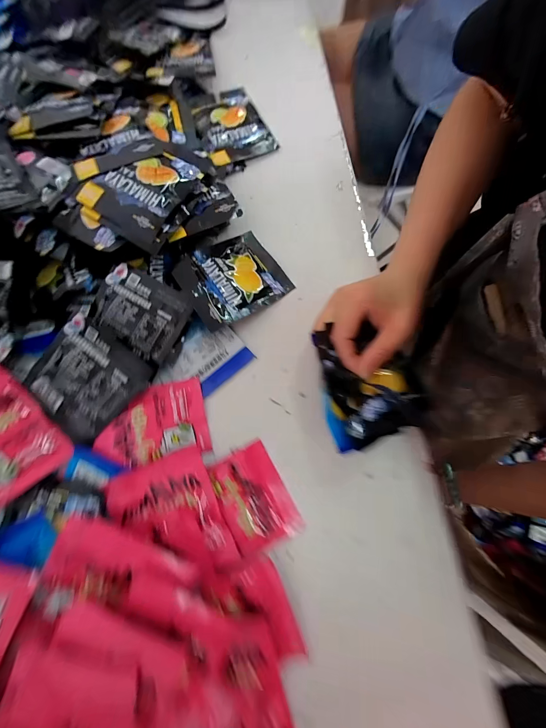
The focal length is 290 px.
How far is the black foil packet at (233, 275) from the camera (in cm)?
31.0
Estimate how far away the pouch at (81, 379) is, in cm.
27.6
